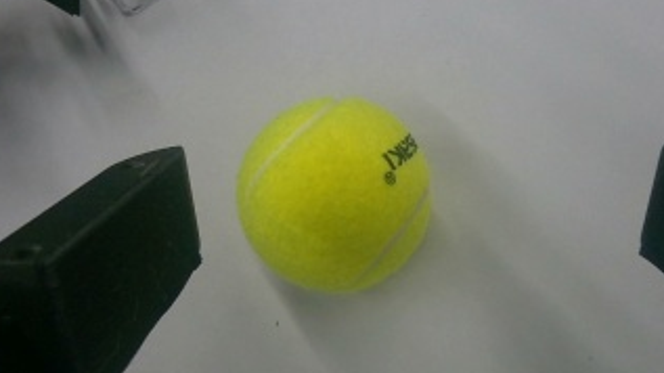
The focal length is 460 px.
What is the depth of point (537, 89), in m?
0.199
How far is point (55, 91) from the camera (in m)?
0.277
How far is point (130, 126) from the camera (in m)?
0.246
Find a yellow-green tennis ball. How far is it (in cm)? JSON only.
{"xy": [334, 185], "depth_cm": 12.8}
